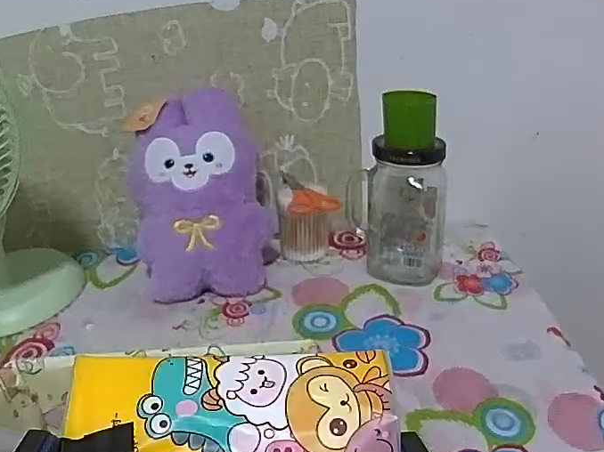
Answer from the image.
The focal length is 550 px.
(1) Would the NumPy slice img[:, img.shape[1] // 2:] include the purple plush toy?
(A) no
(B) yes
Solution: (A)
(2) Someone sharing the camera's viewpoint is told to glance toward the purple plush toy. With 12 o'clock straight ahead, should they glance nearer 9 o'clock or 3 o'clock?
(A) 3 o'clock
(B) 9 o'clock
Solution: (B)
